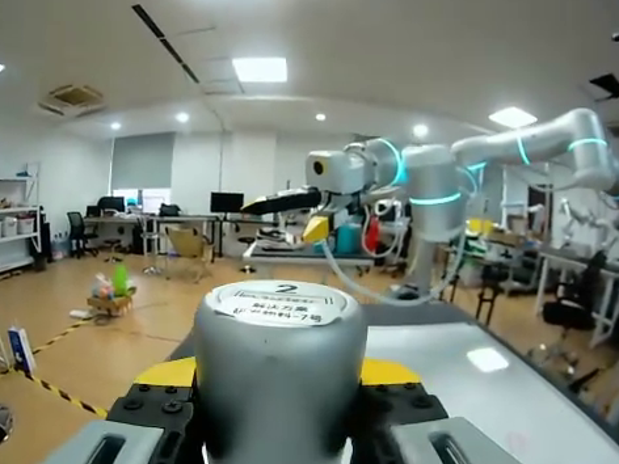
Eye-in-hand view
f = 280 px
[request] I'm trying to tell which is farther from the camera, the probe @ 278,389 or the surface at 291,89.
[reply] the surface at 291,89
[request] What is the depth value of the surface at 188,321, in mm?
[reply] approx. 2172mm
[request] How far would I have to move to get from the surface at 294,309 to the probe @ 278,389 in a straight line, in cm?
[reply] approx. 2.2cm
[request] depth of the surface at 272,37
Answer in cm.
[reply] approx. 218.2cm
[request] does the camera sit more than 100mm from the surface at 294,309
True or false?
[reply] false
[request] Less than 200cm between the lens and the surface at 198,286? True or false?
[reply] false
